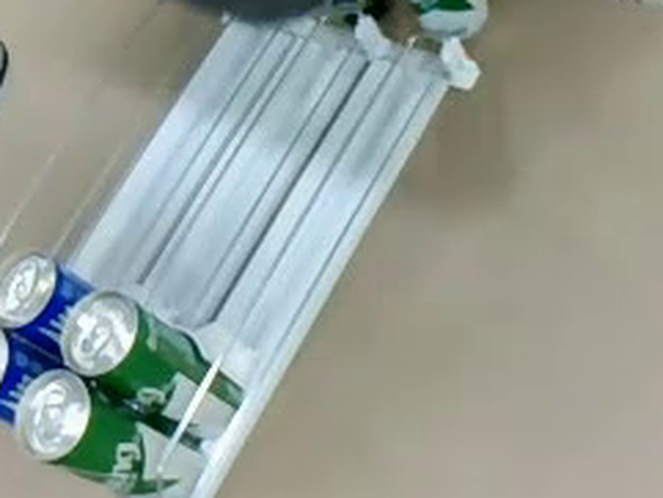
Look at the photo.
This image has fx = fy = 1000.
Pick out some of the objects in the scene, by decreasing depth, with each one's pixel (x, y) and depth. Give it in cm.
green soda can: [133, 356]; 53.1 cm
green soda can: [59, 419]; 52.0 cm

